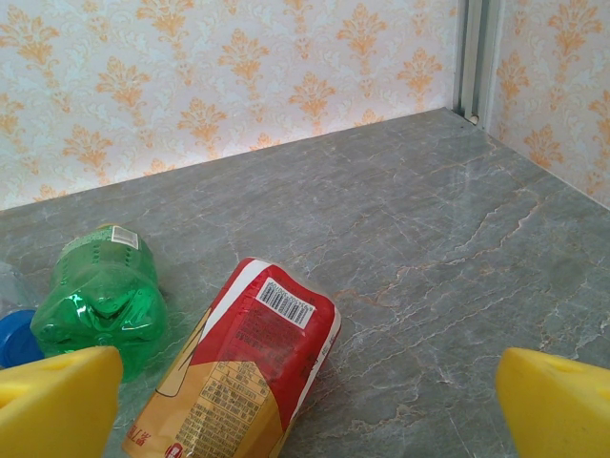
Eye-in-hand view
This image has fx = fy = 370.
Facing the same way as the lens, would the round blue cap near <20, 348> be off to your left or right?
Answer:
left
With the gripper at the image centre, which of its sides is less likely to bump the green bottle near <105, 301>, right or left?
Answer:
right
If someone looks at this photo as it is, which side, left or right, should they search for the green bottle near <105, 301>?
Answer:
left
